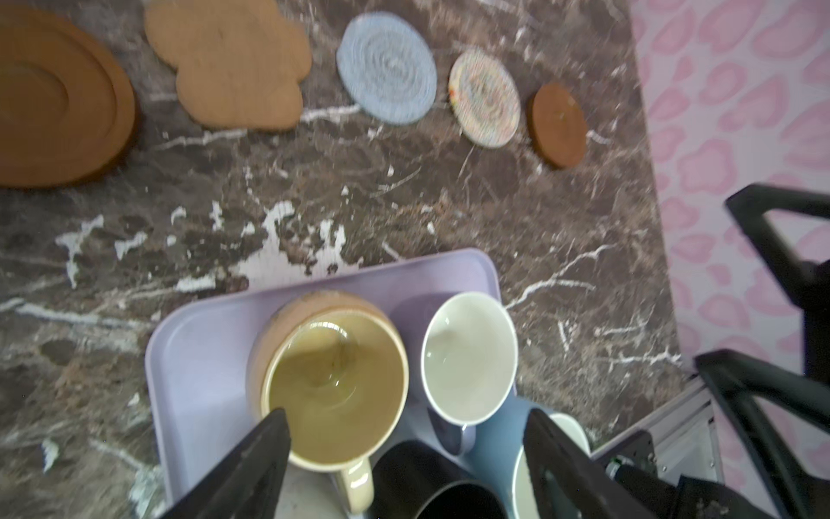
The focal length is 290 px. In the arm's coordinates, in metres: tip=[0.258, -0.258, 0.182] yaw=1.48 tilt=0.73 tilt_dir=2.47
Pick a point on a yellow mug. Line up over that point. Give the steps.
Yellow mug: at (327, 361)
Going straight down, the gripper lands at: (315, 350)
Error right in the image: about 0.009 m
Error up in the image: about -0.008 m
Image right, in the arm's axes = (cos(yaw), sin(yaw)) = (cos(1.48), sin(1.48)) = (0.091, 0.996)
Image up, in the arm's axes = (-sin(yaw), cos(yaw)) = (-0.996, 0.091)
Move = error right * image right + error up * image up = 0.009 * (0.091, 0.996) + (-0.008) * (-0.996, 0.091) = (0.009, 0.008) m
Target = tip + move = (0.258, -0.258) + (0.009, 0.008) = (0.267, -0.250) m
Distance to move = sqrt(0.009^2 + 0.008^2) = 0.012 m
Lined up already (within 0.02 m)? 0.012 < 0.02, so yes
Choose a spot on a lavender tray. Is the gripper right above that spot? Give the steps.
Lavender tray: at (200, 344)
Going straight down, the gripper lands at: (315, 350)
Error right in the image: about -0.080 m
Error up in the image: about 0.007 m
Image right, in the arm's axes = (cos(yaw), sin(yaw)) = (cos(1.48), sin(1.48)) = (0.091, 0.996)
Image up, in the arm's axes = (-sin(yaw), cos(yaw)) = (-0.996, 0.091)
Move = error right * image right + error up * image up = -0.080 * (0.091, 0.996) + 0.007 * (-0.996, 0.091) = (-0.014, -0.079) m
Target = tip + move = (0.258, -0.258) + (-0.014, -0.079) = (0.244, -0.337) m
Distance to move = sqrt((-0.014)^2 + (-0.079)^2) = 0.080 m
Lined up (within 0.02 m)? 0.080 >= 0.02, so no
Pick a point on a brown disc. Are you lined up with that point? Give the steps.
Brown disc: at (557, 125)
Going straight down, the gripper lands at: (315, 350)
Error right in the image: about 0.309 m
Error up in the image: about 0.256 m
Image right, in the arm's axes = (cos(yaw), sin(yaw)) = (cos(1.48), sin(1.48)) = (0.091, 0.996)
Image up, in the arm's axes = (-sin(yaw), cos(yaw)) = (-0.996, 0.091)
Move = error right * image right + error up * image up = 0.309 * (0.091, 0.996) + 0.256 * (-0.996, 0.091) = (-0.227, 0.331) m
Target = tip + move = (0.258, -0.258) + (-0.227, 0.331) = (0.031, 0.073) m
Distance to move = sqrt((-0.227)^2 + 0.331^2) = 0.401 m
Lined up (within 0.02 m)? 0.401 >= 0.02, so no
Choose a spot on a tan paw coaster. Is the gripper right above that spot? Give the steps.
Tan paw coaster: at (237, 51)
Going straight down, the gripper lands at: (315, 350)
Error right in the image: about -0.069 m
Error up in the image: about 0.225 m
Image right, in the arm's axes = (cos(yaw), sin(yaw)) = (cos(1.48), sin(1.48)) = (0.091, 0.996)
Image up, in the arm's axes = (-sin(yaw), cos(yaw)) = (-0.996, 0.091)
Move = error right * image right + error up * image up = -0.069 * (0.091, 0.996) + 0.225 * (-0.996, 0.091) = (-0.230, -0.048) m
Target = tip + move = (0.258, -0.258) + (-0.230, -0.048) = (0.028, -0.306) m
Distance to move = sqrt((-0.230)^2 + (-0.048)^2) = 0.235 m
Lined up (within 0.02 m)? 0.235 >= 0.02, so no
